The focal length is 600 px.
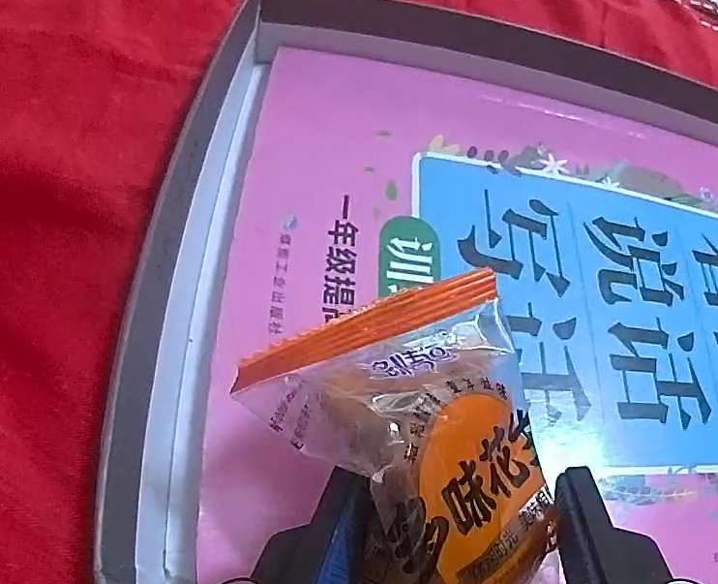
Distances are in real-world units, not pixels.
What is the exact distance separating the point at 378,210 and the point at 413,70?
74mm

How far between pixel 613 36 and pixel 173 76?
21.2 centimetres

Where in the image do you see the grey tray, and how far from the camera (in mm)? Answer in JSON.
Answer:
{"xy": [162, 285], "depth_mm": 148}

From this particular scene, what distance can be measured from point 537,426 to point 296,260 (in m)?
0.086

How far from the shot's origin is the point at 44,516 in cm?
13.0

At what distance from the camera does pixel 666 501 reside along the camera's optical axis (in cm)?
15.5

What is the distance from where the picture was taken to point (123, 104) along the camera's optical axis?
188mm

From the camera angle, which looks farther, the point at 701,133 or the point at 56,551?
the point at 701,133

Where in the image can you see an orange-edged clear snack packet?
[433, 469]

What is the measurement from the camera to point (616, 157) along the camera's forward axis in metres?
0.227

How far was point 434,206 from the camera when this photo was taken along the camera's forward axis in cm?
19.7

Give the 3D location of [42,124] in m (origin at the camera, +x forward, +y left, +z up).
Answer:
(0.174, 0.107, 0.056)

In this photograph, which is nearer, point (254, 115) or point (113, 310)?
point (113, 310)

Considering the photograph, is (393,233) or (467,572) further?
(393,233)

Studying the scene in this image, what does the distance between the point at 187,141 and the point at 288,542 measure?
0.112 metres

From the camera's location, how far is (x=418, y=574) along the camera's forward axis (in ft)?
0.289

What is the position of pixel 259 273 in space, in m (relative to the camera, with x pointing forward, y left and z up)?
(0.174, 0.029, 0.005)

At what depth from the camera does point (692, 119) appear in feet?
0.782

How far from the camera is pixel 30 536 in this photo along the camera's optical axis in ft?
0.415
